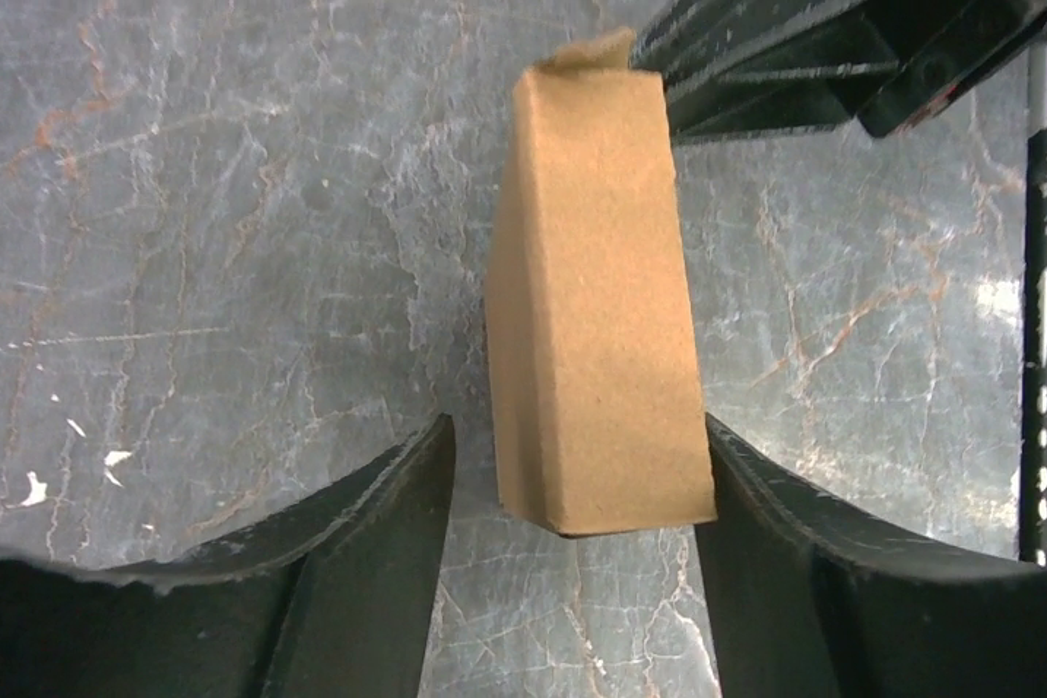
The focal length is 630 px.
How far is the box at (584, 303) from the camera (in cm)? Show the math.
Real size ≈ 8.5 cm
Edges: (556, 54), (610, 532)
Size in pixels = √((610 - 556)² + (532 - 54)²) = 481 px
Depth = focal length × real size / size in pixels = 630 × 8.5 / 481 = 11.1 cm
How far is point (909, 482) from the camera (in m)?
0.25
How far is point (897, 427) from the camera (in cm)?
25.1
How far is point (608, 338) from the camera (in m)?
0.11
